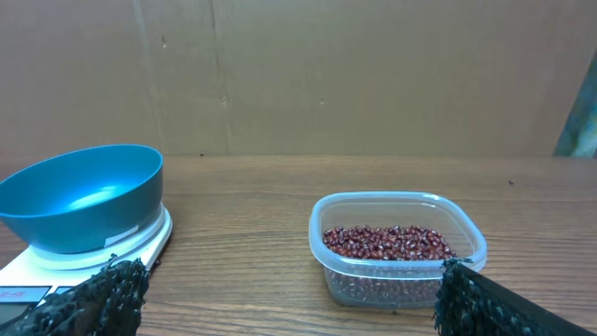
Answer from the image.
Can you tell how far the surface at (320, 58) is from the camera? 54.8 cm
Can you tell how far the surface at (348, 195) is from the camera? 34.8 cm
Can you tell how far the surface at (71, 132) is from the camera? 63.7 cm
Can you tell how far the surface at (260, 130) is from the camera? 61.4 cm
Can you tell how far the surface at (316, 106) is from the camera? 58.8 cm
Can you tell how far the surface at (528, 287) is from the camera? 31.4 cm
